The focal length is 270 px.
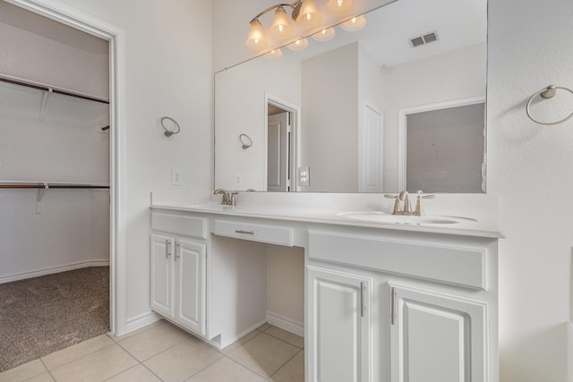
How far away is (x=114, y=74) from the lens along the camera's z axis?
1.78 meters

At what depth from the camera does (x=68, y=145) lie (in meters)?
3.09

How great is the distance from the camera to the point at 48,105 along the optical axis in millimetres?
2951

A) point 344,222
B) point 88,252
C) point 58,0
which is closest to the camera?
point 344,222

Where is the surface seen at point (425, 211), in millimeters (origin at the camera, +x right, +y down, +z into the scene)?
(689, 102, 1350)

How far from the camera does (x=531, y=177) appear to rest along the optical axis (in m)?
1.11

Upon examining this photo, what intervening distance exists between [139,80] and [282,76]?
1.00m

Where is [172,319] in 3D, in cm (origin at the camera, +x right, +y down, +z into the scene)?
(-75, 85, 179)

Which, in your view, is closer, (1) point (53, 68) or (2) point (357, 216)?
(2) point (357, 216)

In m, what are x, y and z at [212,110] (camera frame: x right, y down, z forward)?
(-0.65, -0.71, 2.39)

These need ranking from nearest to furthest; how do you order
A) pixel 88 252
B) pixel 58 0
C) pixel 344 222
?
pixel 344 222 → pixel 58 0 → pixel 88 252

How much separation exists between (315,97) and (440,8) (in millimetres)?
777

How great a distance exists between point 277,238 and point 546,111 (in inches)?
47.5

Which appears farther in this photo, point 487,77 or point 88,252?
point 88,252

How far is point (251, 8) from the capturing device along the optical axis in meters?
2.07

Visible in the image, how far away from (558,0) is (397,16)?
2.13 ft

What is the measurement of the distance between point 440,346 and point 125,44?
2.36m

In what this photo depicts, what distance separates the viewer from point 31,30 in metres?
2.81

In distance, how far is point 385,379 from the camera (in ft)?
3.28

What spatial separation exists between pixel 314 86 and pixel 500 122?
3.43ft

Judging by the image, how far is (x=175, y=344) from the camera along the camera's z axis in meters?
1.71

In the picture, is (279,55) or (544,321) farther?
(279,55)

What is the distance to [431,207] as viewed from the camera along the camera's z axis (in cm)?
134
